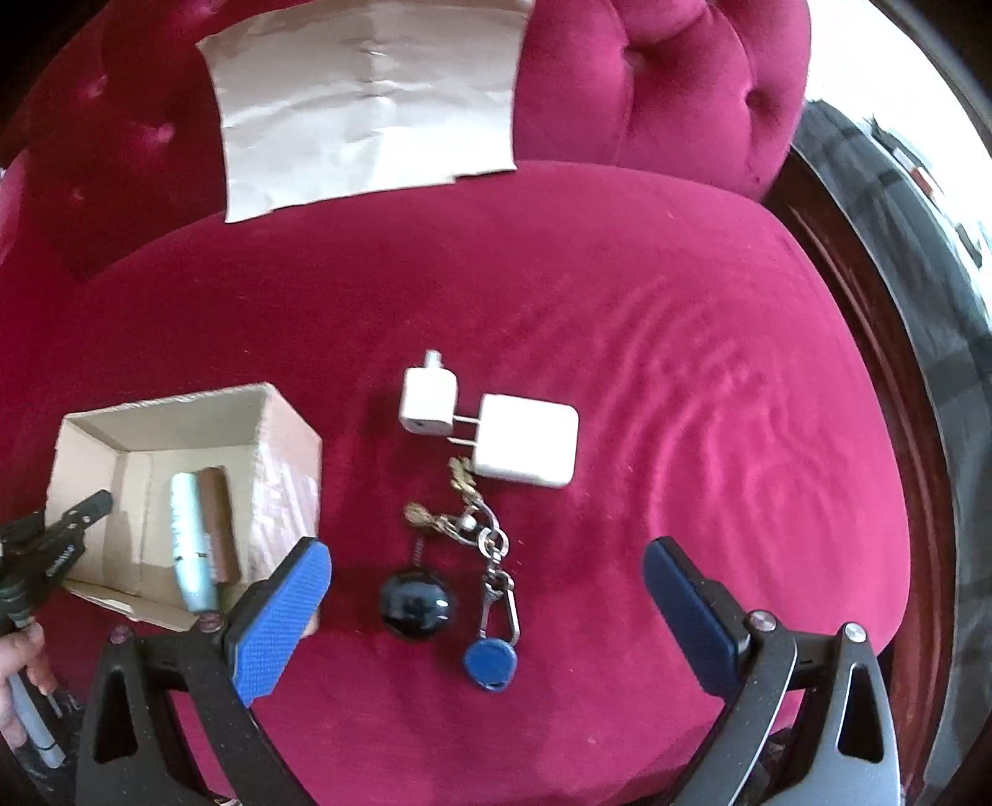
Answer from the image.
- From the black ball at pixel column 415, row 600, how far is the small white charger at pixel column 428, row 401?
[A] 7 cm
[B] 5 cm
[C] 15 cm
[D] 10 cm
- D
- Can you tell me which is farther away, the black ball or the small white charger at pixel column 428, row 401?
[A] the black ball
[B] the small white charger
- B
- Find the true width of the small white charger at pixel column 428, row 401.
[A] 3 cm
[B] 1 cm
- A
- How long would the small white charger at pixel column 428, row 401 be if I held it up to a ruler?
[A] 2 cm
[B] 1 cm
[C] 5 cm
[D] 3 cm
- C
